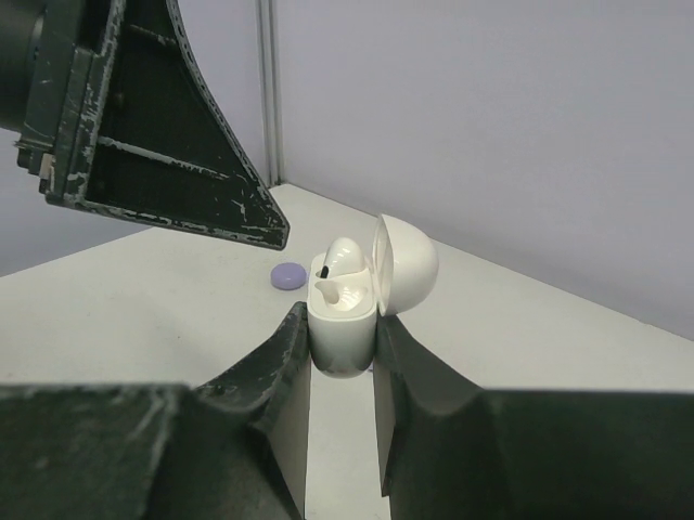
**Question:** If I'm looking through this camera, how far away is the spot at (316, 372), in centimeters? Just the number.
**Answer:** 45.1

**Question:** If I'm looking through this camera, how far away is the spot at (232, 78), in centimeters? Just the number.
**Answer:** 82.7

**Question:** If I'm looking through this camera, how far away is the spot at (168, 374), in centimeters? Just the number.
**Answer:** 44.0

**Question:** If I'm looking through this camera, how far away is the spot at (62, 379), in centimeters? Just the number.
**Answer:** 42.9

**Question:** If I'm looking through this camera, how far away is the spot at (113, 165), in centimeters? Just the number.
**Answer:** 14.7

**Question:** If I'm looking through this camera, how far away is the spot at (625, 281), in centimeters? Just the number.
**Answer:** 56.8

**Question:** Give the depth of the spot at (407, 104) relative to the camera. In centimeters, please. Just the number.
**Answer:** 69.3

